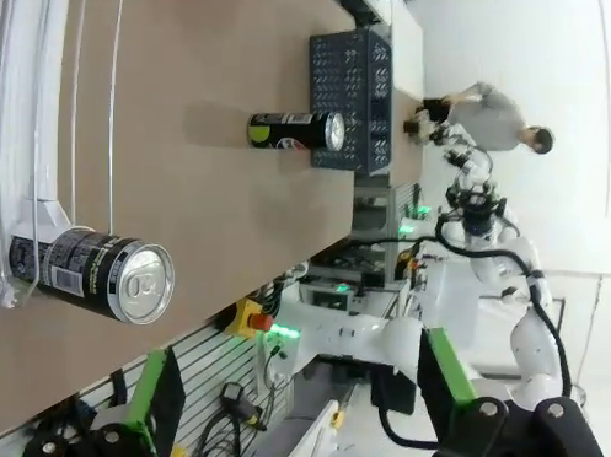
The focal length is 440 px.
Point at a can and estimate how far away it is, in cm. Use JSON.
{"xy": [271, 129], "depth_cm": 65.7}
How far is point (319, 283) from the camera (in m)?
3.176
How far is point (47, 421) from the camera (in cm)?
48.6
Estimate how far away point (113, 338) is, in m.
0.447
